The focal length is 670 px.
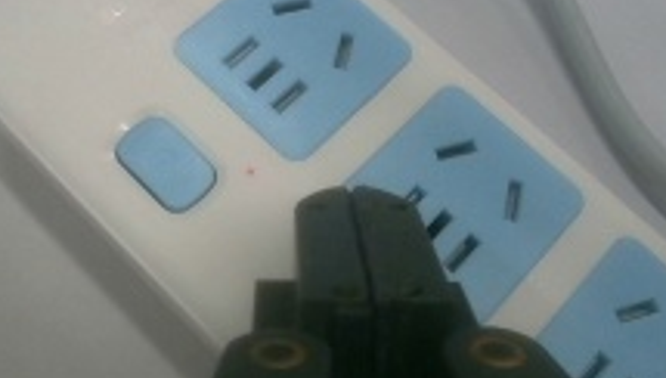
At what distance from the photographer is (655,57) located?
173 millimetres

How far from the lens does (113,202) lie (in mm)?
114

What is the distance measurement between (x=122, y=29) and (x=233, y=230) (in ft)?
0.15

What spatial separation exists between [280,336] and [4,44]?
8.4cm

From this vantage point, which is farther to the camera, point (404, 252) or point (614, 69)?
point (614, 69)

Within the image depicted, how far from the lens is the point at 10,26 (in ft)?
0.40

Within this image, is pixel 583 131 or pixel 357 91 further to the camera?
pixel 583 131

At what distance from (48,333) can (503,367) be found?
0.10 m

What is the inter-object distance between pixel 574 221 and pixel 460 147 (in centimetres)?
2.4

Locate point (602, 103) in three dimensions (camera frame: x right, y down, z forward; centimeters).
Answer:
(6.4, -2.0, 16.4)

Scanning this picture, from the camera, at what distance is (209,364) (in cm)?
13.5

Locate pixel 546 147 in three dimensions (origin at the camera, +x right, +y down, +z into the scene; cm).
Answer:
(4.0, -0.8, 12.8)

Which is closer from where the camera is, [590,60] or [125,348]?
[125,348]

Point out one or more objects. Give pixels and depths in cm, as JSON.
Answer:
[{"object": "power strip", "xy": [85, 26], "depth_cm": 12.4}]

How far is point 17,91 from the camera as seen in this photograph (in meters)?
0.12

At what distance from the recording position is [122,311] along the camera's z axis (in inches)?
5.35

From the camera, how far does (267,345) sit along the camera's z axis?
0.237ft

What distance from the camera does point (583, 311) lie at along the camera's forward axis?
11.8 cm
